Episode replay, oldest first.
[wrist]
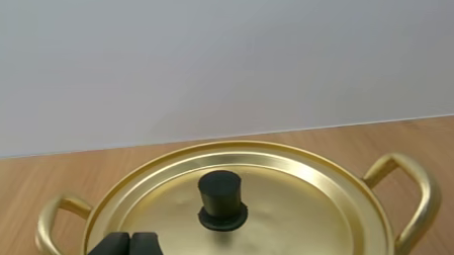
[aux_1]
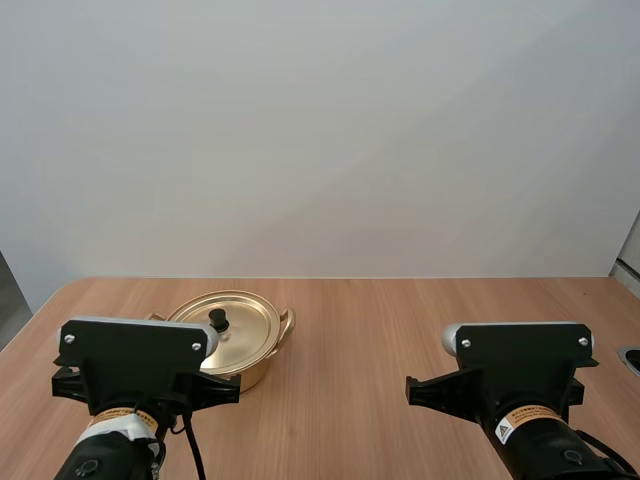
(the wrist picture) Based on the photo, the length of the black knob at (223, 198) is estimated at 3.3cm.
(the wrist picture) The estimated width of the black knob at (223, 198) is 2.1cm.
